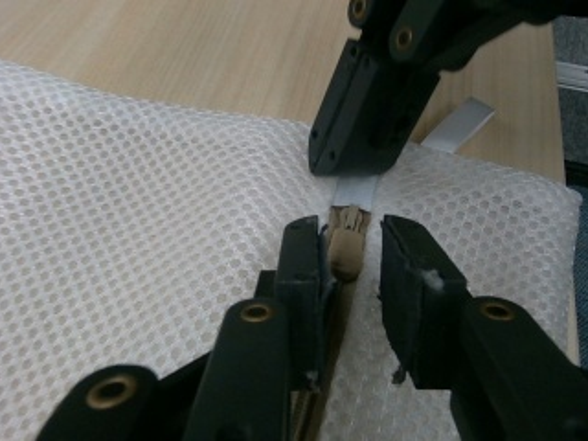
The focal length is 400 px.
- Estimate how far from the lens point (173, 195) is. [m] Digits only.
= 0.134
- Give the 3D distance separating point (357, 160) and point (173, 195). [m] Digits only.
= 0.061
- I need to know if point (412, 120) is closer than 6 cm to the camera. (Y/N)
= N
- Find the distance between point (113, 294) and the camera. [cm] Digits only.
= 12.0
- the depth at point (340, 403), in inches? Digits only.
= 4.0
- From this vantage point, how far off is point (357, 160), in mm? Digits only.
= 120
